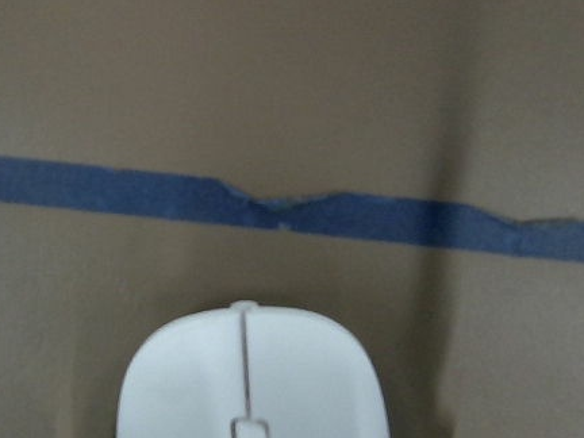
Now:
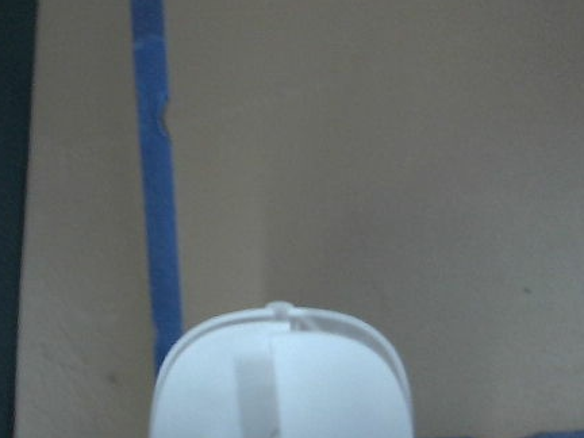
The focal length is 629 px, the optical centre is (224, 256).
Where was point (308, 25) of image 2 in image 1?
out of view
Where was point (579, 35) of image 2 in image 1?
out of view
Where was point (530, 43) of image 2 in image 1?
out of view
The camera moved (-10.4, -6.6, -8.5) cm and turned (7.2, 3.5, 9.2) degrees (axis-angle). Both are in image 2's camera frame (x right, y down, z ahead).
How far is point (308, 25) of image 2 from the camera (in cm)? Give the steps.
In image 1: out of view, so can't triangulate
Depth ≈ 19.9 cm
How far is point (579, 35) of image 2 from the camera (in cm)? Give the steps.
In image 1: out of view, so can't triangulate
Depth ≈ 20.7 cm
